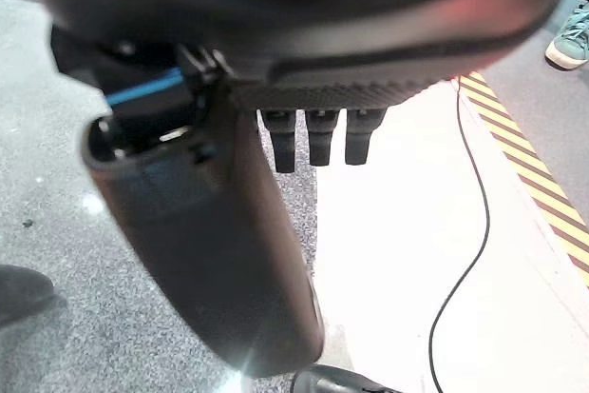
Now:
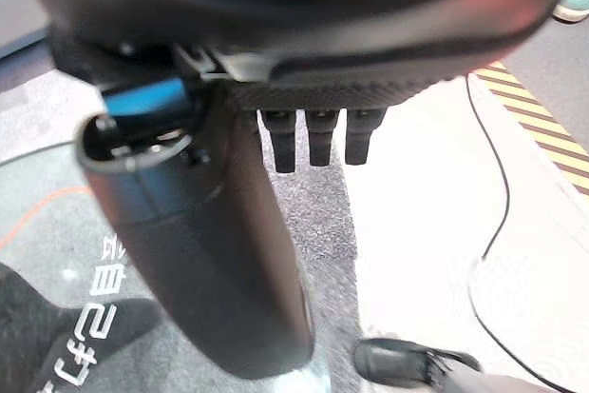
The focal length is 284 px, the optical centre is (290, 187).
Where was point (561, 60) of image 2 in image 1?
[550, 101]
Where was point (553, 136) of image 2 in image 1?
[535, 172]
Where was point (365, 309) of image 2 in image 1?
hidden
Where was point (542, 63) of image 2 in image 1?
[531, 100]
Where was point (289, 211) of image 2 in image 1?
hidden
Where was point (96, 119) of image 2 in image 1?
on the gripper
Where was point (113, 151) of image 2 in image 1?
on the gripper
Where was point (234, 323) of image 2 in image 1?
on the gripper
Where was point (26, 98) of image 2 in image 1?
out of view
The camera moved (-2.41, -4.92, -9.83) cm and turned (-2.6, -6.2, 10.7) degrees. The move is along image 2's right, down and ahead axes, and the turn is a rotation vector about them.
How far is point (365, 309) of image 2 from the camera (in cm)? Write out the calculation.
Same point in image 1: hidden, so can't triangulate
Depth: about 51.4 cm
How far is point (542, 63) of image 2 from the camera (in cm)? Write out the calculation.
Same point in image 1: (531, 100)
Lens distortion: small
With the camera's turn undone = (531, 100) rotated by (2.6, 6.2, -10.7) degrees = (570, 24)
Disparity in y = 24 - 63 = -39 px
Pixels from centre = 24 - 187 = -163 px
Depth = (focal length * move down - pixels from centre * move ahead) / disparity = (284 * (-4.92) - (-163) * (-9.83)) / (-39) = (-1397.28 - 1602.29) / (-39) = -2999.57 / (-39) = 76.9 cm
